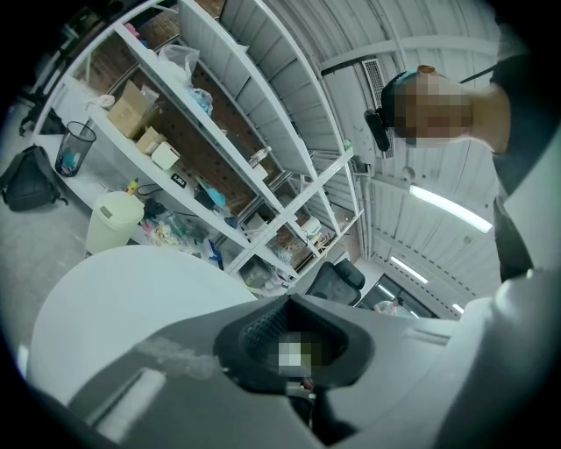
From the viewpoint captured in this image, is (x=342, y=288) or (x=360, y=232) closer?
(x=342, y=288)

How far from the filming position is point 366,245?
344.6cm

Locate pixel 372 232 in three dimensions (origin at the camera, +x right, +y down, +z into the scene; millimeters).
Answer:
(2286, 142, 3083)

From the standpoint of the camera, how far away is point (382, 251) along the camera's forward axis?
3.572 metres

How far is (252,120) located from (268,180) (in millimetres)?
657

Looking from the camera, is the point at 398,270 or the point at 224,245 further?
the point at 398,270

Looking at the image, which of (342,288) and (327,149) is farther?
(327,149)

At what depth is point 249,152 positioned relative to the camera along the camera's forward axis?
1.250 metres

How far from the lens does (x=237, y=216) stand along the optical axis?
141.8cm

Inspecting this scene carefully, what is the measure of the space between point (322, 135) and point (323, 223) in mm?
1202

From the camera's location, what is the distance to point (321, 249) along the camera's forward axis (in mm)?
1929

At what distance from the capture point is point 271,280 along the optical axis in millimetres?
1388

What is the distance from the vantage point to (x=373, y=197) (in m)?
2.438

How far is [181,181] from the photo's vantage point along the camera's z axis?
0.729 metres

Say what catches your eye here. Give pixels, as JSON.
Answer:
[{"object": "bin", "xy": [115, 220]}]

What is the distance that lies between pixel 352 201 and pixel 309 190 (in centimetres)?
78.6

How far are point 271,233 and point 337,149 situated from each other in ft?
3.322

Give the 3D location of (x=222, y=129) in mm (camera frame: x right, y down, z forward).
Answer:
(-585, -925, 1010)
